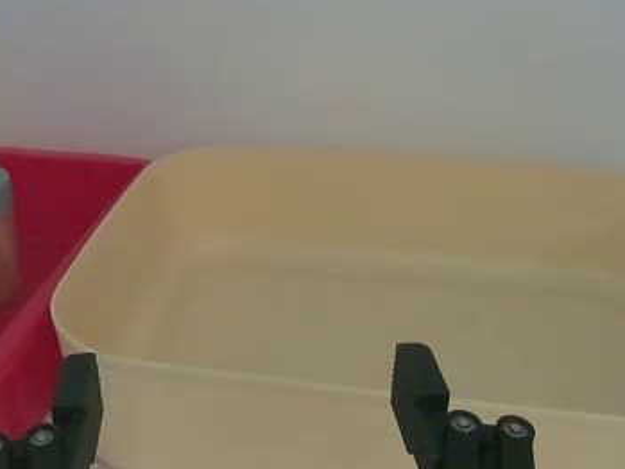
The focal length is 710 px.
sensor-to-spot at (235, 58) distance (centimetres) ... 50.1
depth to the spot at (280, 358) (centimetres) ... 41.0
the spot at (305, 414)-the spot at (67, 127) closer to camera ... spot at (305, 414)
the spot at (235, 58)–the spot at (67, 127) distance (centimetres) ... 14.8
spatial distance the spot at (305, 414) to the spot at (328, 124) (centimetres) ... 28.6
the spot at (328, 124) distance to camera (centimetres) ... 51.8
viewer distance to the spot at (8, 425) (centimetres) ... 29.5
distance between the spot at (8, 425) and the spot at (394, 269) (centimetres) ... 28.9
